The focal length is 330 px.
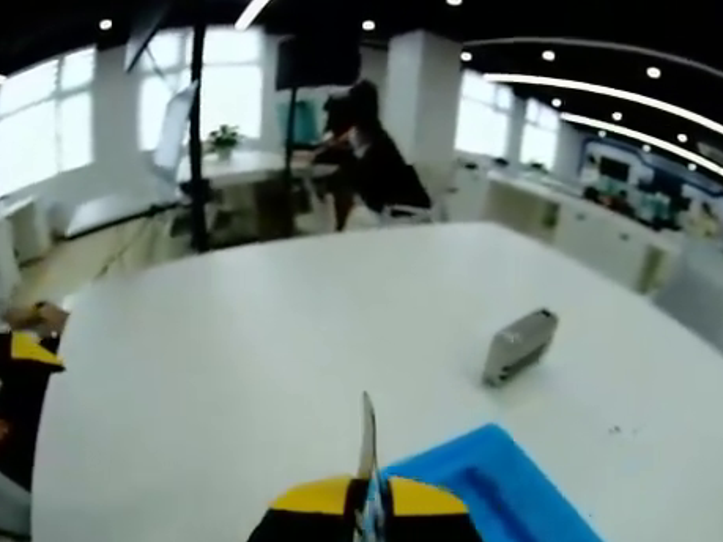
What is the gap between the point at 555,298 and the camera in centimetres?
58.1

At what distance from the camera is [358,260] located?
2.119ft

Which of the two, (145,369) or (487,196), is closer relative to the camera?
(145,369)

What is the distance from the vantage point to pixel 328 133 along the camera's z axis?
6.859 feet

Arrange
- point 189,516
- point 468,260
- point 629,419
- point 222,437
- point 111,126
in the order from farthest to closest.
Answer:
point 111,126, point 468,260, point 629,419, point 222,437, point 189,516

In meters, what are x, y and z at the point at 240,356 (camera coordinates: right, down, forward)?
(-0.142, 0.098, 0.363)

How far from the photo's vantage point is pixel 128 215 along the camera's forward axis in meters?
0.551

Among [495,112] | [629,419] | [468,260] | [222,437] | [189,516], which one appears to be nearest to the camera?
[189,516]

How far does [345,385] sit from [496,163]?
5416mm

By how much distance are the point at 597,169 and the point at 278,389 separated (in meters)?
5.246

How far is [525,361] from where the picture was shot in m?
0.354

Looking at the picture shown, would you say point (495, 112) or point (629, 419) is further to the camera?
point (495, 112)

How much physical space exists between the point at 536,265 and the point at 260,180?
5.290 ft

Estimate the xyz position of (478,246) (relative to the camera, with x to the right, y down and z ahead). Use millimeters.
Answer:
(293, -66, 810)

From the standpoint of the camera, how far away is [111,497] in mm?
170

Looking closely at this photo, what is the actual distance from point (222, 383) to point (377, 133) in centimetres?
198.6

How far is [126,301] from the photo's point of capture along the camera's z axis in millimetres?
449

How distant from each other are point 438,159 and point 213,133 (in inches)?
98.46

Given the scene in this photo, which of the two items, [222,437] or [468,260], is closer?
[222,437]

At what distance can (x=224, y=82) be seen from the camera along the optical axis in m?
3.194

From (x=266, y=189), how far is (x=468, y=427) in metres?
2.629

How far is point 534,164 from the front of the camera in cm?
425.6

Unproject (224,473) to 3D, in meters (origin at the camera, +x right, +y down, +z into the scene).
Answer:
(-0.115, 0.163, 0.222)
